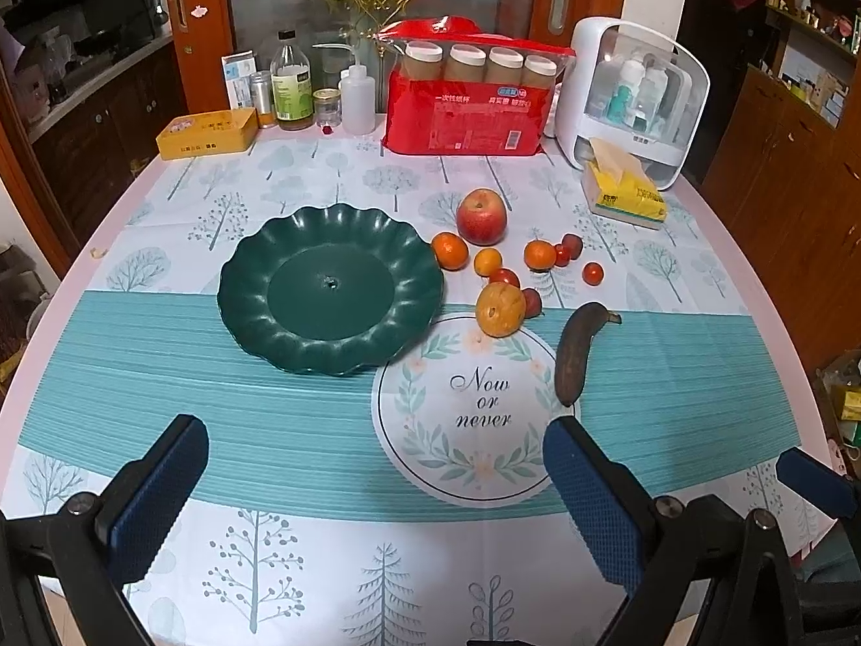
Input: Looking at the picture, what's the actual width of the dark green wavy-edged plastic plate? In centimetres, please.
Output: around 24.1 centimetres
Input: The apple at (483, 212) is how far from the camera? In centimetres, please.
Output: around 46.2 centimetres
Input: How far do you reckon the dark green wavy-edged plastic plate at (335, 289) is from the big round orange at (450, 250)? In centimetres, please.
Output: around 13.6 centimetres
